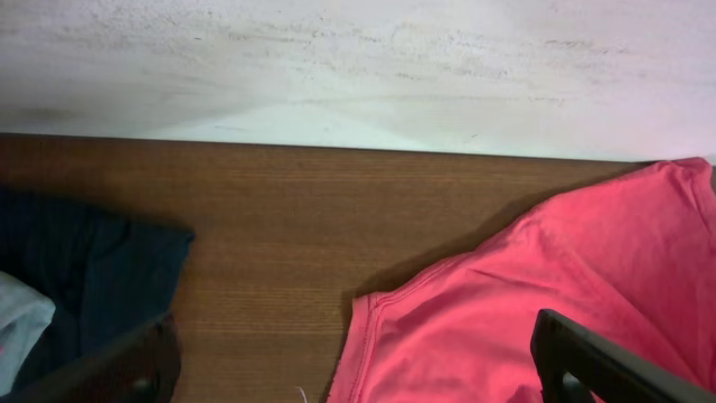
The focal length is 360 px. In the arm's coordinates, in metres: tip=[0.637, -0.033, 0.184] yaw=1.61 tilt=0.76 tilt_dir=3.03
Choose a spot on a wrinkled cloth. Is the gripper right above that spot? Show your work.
Wrinkled cloth: at (26, 306)
Spot straight below the gripper: (321, 318)
Offset right in the image: about -0.163 m
Offset up in the image: about 0.005 m
Image right, in the arm's axes = (cos(yaw), sin(yaw)) = (cos(1.61), sin(1.61)) = (-0.039, 0.999)
Image up, in the arm's axes = (-sin(yaw), cos(yaw)) = (-0.999, -0.039)
Move = offset right * image right + offset up * image up = -0.163 * (-0.039, 0.999) + 0.005 * (-0.999, -0.039) = (0.001, -0.163) m
Goal = tip + move = (0.637, -0.033) + (0.001, -0.163) = (0.638, -0.196) m
Length of the move = sqrt(0.001^2 + (-0.163)^2) = 0.163 m
Lined up (within 0.02 m)? 0.163 >= 0.02, so no
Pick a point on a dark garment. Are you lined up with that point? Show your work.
Dark garment: at (97, 259)
Spot straight below the gripper: (321, 318)
Offset right in the image: about -0.138 m
Offset up in the image: about 0.033 m
Image right, in the arm's axes = (cos(yaw), sin(yaw)) = (cos(1.61), sin(1.61)) = (-0.039, 0.999)
Image up, in the arm's axes = (-sin(yaw), cos(yaw)) = (-0.999, -0.039)
Move = offset right * image right + offset up * image up = -0.138 * (-0.039, 0.999) + 0.033 * (-0.999, -0.039) = (-0.028, -0.139) m
Goal = tip + move = (0.637, -0.033) + (-0.028, -0.139) = (0.609, -0.172) m
Length of the move = sqrt((-0.028)^2 + (-0.139)^2) = 0.142 m
Lined up (within 0.02 m)? 0.142 >= 0.02, so no
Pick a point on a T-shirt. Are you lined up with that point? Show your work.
T-shirt: at (602, 258)
Spot straight below the gripper: (321, 318)
Offset right in the image: about 0.243 m
Offset up in the image: about 0.051 m
Image right, in the arm's axes = (cos(yaw), sin(yaw)) = (cos(1.61), sin(1.61)) = (-0.039, 0.999)
Image up, in the arm's axes = (-sin(yaw), cos(yaw)) = (-0.999, -0.039)
Move = offset right * image right + offset up * image up = 0.243 * (-0.039, 0.999) + 0.051 * (-0.999, -0.039) = (-0.060, 0.241) m
Goal = tip + move = (0.637, -0.033) + (-0.060, 0.241) = (0.577, 0.208) m
Length of the move = sqrt((-0.060)^2 + 0.241^2) = 0.248 m
Lined up (within 0.02 m)? 0.248 >= 0.02, so no
